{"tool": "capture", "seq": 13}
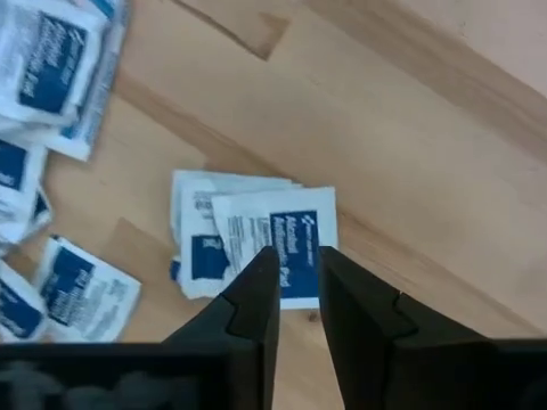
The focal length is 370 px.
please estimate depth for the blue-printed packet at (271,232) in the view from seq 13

15.6 cm

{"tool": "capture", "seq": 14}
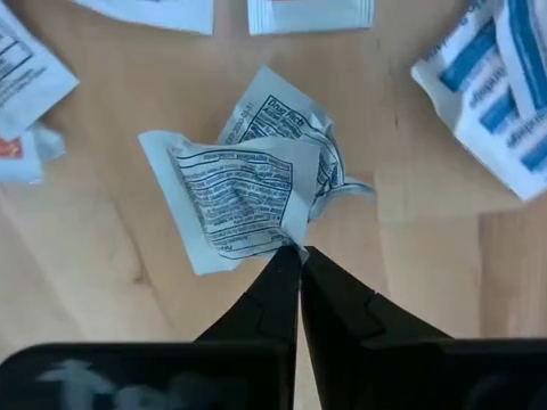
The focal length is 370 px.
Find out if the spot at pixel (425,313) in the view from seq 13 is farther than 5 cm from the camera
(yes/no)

yes

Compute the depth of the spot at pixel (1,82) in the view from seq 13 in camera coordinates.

14.4 cm

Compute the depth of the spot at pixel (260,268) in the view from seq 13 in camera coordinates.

9.0 cm

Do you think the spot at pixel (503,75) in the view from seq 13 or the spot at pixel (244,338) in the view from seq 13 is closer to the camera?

the spot at pixel (244,338) in the view from seq 13

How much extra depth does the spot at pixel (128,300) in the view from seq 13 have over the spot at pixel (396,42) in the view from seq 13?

2.9 cm

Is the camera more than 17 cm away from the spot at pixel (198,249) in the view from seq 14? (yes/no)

no

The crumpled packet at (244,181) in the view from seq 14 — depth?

11.3 cm

